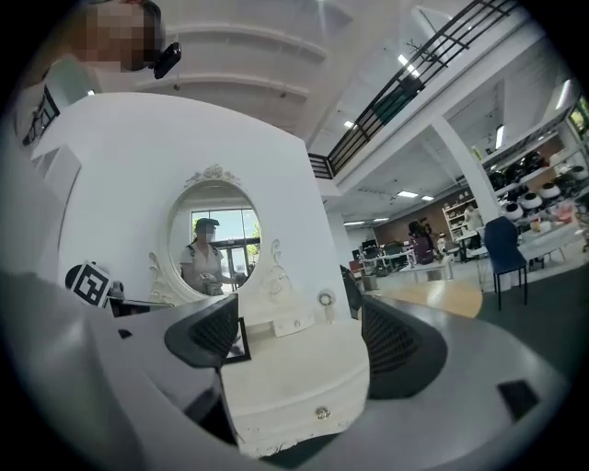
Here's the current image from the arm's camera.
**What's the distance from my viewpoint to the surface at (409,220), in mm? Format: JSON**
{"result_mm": 4550}

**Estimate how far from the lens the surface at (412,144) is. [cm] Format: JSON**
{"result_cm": 206.0}

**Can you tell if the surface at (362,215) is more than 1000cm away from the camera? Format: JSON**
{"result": false}

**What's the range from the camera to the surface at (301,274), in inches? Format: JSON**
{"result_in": 28.1}

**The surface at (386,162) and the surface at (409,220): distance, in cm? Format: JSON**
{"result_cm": 329.7}

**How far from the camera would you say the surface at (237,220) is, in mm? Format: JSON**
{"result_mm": 682}

